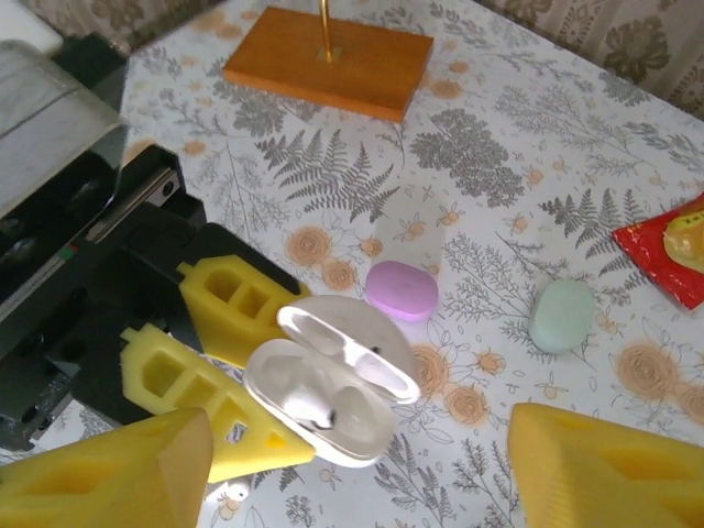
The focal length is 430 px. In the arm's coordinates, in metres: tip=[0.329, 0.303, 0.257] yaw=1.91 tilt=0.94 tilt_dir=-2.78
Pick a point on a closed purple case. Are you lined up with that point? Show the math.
Closed purple case: pixel (402, 288)
Going straight down, the gripper lands at: (363, 443)
Offset right in the picture: about 0.029 m
Offset up in the picture: about 0.132 m
Picture right, in the arm's axes = (cos(yaw), sin(yaw)) = (cos(1.91), sin(1.91)) = (-0.333, 0.943)
Picture up, in the arm's axes = (-sin(yaw), cos(yaw)) = (-0.943, -0.333)
Move = offset right * picture right + offset up * picture up = 0.029 * (-0.333, 0.943) + 0.132 * (-0.943, -0.333) = (-0.134, -0.017) m
Goal = tip + move = (0.329, 0.303) + (-0.134, -0.017) = (0.195, 0.286) m
Length of the move = sqrt((-0.134)^2 + (-0.017)^2) = 0.135 m
Lined up (within 0.02 m)? 0.135 >= 0.02, so no
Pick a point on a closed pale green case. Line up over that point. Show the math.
Closed pale green case: pixel (561, 314)
Going straight down, the gripper lands at: (363, 443)
Offset right in the picture: about 0.150 m
Offset up in the picture: about 0.106 m
Picture right, in the arm's axes = (cos(yaw), sin(yaw)) = (cos(1.91), sin(1.91)) = (-0.333, 0.943)
Picture up, in the arm's axes = (-sin(yaw), cos(yaw)) = (-0.943, -0.333)
Move = offset right * picture right + offset up * picture up = 0.150 * (-0.333, 0.943) + 0.106 * (-0.943, -0.333) = (-0.150, 0.106) m
Goal = tip + move = (0.329, 0.303) + (-0.150, 0.106) = (0.179, 0.409) m
Length of the move = sqrt((-0.150)^2 + 0.106^2) = 0.184 m
Lined up before moving (within 0.02 m)? 0.184 >= 0.02, so no
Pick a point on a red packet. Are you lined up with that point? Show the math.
Red packet: pixel (671, 248)
Going straight down, the gripper lands at: (363, 443)
Offset right in the picture: about 0.260 m
Offset up in the picture: about 0.165 m
Picture right, in the arm's axes = (cos(yaw), sin(yaw)) = (cos(1.91), sin(1.91)) = (-0.333, 0.943)
Picture up, in the arm's axes = (-sin(yaw), cos(yaw)) = (-0.943, -0.333)
Move = offset right * picture right + offset up * picture up = 0.260 * (-0.333, 0.943) + 0.165 * (-0.943, -0.333) = (-0.242, 0.190) m
Goal = tip + move = (0.329, 0.303) + (-0.242, 0.190) = (0.087, 0.493) m
Length of the move = sqrt((-0.242)^2 + 0.190^2) = 0.308 m
Lined up (within 0.02 m)? 0.308 >= 0.02, so no
